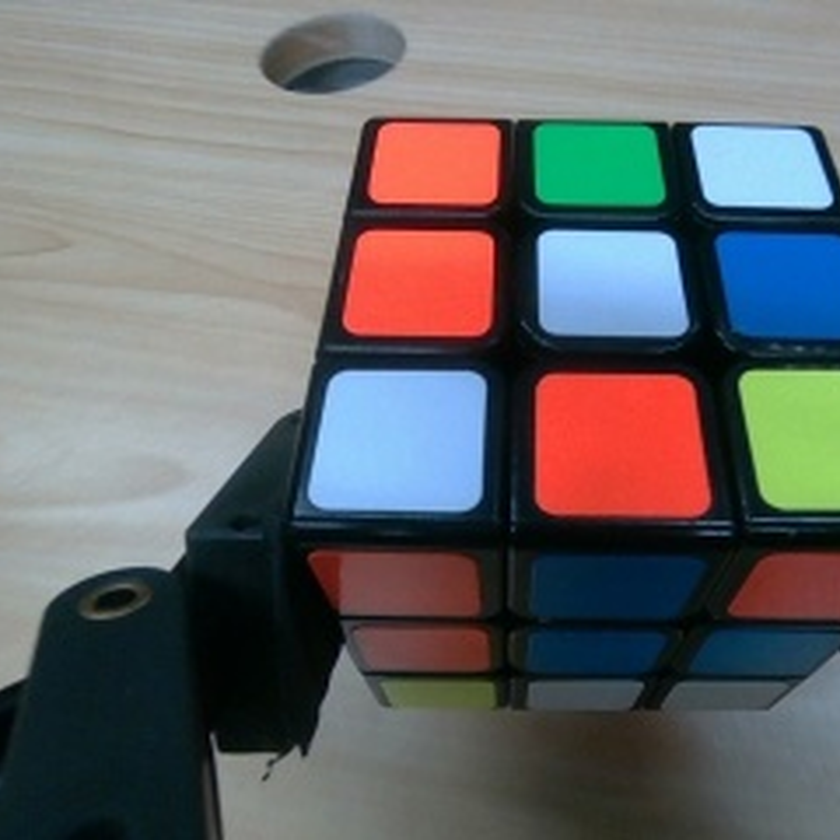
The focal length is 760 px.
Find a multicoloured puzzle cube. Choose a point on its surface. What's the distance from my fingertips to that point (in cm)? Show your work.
Where the fingertips would meet: at (562, 463), depth ~ 11.2 cm
Multicoloured puzzle cube: at (621, 495), depth ~ 6.3 cm
Ahead = object depth - fingertip depth = 6.3 - 11.2 = -4.9 cm
Right of the fingertips ~ 0.1 cm
Down from the fingertips ~ 0.0 cm
Straight-line distance = sqrt(ahead**2 + right**2 + down**2) = sqrt((-4.9)**2 + 0.1**2 + 0.0**2) = 4.9 cm
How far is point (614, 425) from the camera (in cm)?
6.6
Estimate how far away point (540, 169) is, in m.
0.085
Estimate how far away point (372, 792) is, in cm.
12.8
